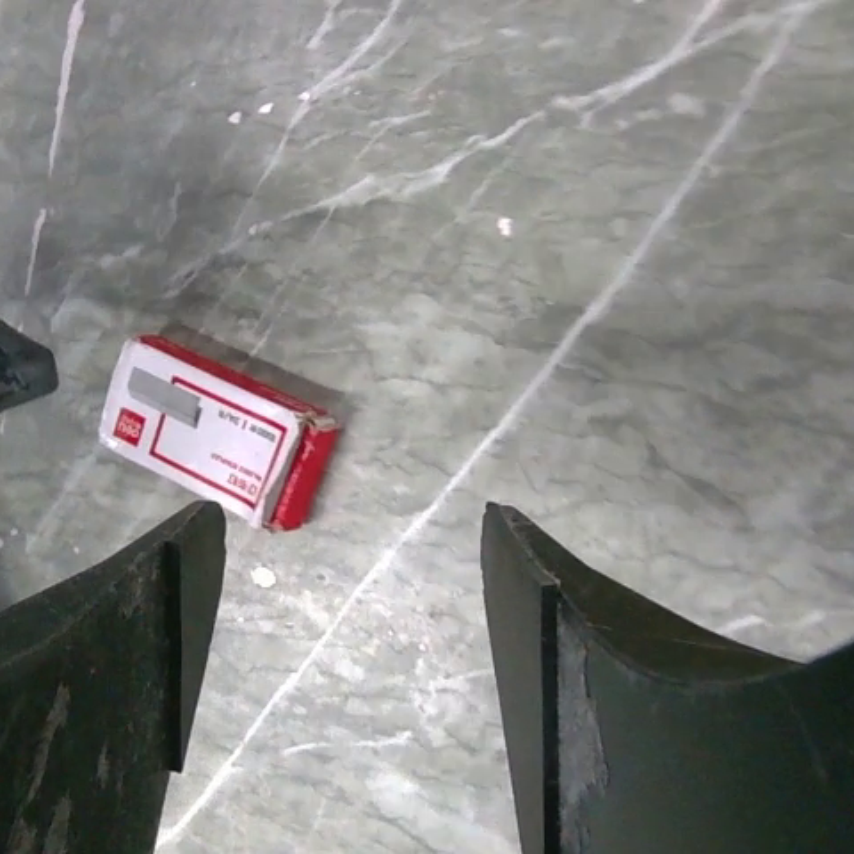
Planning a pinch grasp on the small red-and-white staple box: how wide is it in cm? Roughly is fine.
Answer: 4 cm.
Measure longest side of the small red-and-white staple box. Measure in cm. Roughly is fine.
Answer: 7 cm.
